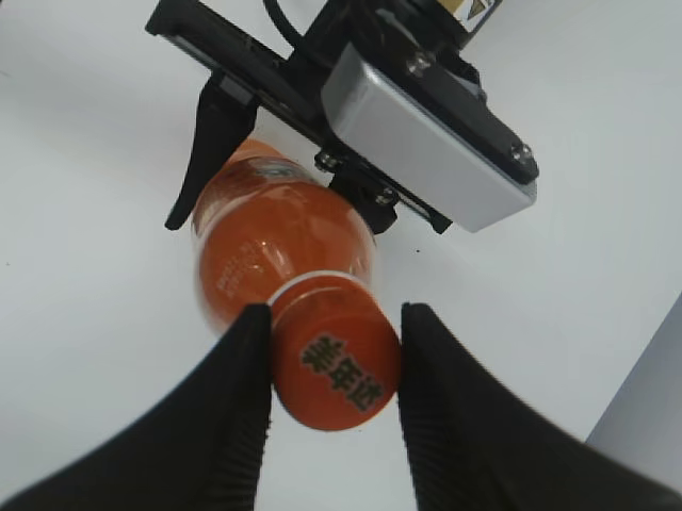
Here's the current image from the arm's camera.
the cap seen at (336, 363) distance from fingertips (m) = 0.011
